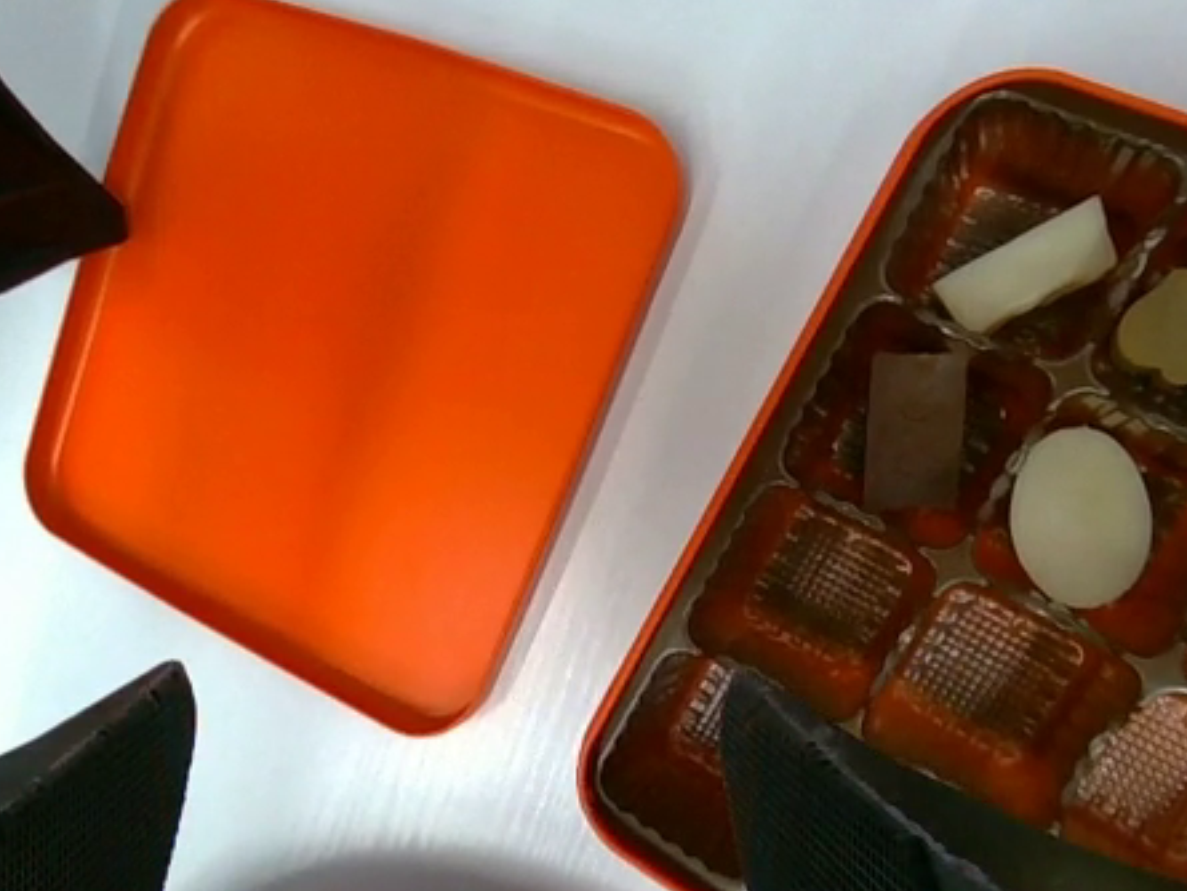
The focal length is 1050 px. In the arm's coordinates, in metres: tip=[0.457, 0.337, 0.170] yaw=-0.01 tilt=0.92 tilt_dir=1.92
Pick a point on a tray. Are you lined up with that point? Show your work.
Tray: at (1142, 726)
Where the gripper would land if lowered straight down: (631, 636)
Error right in the picture ~ 0.107 m
Error up in the picture ~ -0.019 m
Picture right, in the arm's axes = (cos(yaw), sin(yaw)) = (cos(-0.01), sin(-0.01)) = (1.000, -0.010)
Picture up, in the arm's axes = (-sin(yaw), cos(yaw)) = (0.010, 1.000)
Move = error right * picture right + error up * picture up = 0.107 * (1.000, -0.010) + (-0.019) * (0.010, 1.000) = (0.107, -0.020) m
Target = tip + move = (0.457, 0.337) + (0.107, -0.020) = (0.564, 0.317) m
Distance to move = sqrt(0.107**2 + (-0.020)**2) = 0.109 m
Lined up (within 0.02 m)? 0.109 >= 0.02, so no
